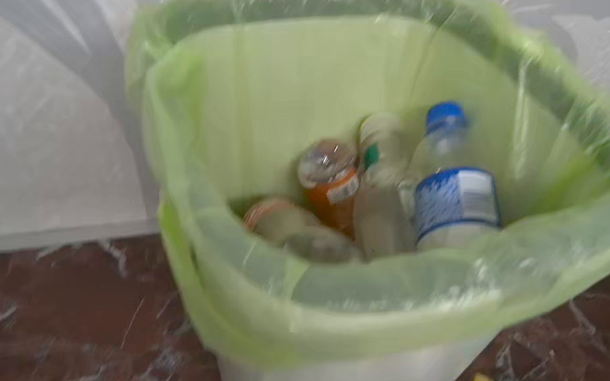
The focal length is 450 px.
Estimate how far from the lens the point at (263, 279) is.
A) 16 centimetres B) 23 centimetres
A
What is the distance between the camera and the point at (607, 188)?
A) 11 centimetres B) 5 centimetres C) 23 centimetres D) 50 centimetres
C
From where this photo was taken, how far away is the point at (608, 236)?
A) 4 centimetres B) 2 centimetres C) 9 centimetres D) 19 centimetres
D
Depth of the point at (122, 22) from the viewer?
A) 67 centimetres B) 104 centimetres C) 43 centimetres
C
